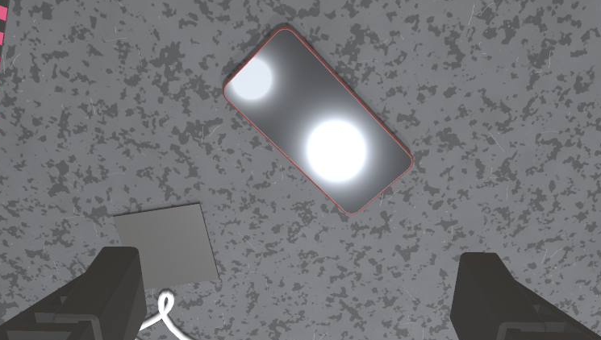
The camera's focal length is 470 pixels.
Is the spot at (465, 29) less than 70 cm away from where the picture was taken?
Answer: yes
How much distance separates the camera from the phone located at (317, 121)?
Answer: That's 37.6 cm.
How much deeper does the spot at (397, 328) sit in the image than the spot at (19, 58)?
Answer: 9.5 cm farther.
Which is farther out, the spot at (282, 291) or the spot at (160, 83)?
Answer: Farther: the spot at (282, 291)
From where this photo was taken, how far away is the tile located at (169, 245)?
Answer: Roughly 42.1 cm.
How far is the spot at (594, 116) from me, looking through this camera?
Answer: 38.6 cm or so.
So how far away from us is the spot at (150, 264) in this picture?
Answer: Depth: 42.8 cm.
